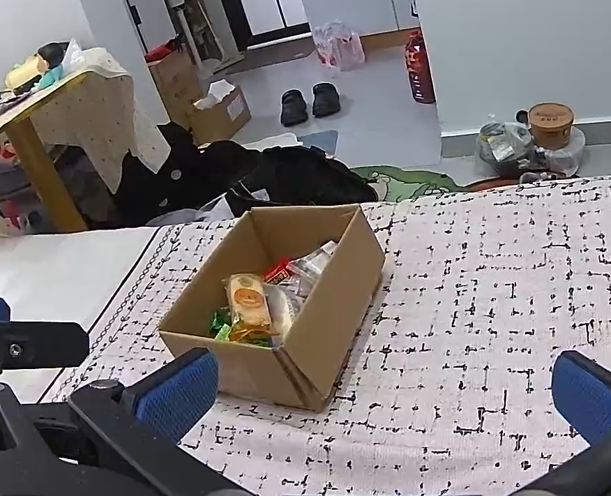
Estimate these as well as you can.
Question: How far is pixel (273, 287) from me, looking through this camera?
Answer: About 52.7 cm

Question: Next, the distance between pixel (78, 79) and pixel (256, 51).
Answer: About 253.2 cm

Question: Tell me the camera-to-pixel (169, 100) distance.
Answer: About 211.1 cm

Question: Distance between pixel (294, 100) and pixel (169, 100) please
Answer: About 53.6 cm

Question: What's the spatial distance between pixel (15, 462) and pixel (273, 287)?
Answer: About 46.5 cm

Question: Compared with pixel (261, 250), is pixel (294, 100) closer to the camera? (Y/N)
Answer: N

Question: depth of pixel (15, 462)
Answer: About 6.2 cm

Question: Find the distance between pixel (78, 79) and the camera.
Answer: About 91.9 cm

